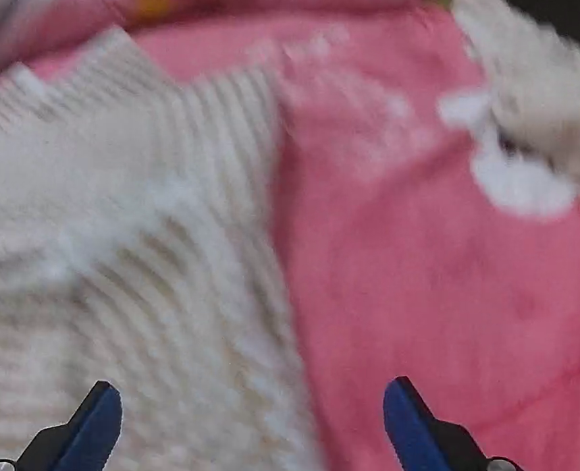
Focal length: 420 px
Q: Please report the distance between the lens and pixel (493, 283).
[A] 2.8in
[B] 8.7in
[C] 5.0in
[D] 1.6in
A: B
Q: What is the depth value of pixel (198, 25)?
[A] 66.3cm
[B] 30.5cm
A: A
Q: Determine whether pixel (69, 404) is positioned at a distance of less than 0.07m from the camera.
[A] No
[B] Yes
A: A
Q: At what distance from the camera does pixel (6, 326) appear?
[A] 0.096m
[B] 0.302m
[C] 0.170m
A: C
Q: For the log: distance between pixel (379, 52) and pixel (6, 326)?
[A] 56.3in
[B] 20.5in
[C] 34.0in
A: B
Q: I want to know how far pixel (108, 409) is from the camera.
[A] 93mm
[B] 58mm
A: A
